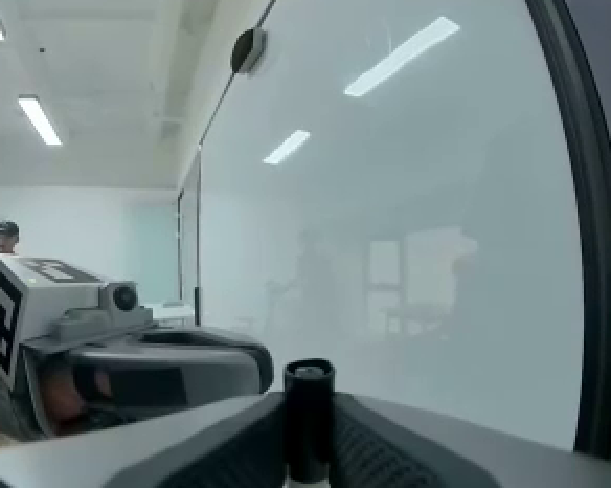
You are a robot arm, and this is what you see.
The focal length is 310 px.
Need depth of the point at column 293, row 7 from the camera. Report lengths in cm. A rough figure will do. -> Estimated at 45 cm.
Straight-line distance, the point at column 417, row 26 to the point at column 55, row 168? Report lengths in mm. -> Roughly 5783 mm in a straight line.
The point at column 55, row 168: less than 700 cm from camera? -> Yes.
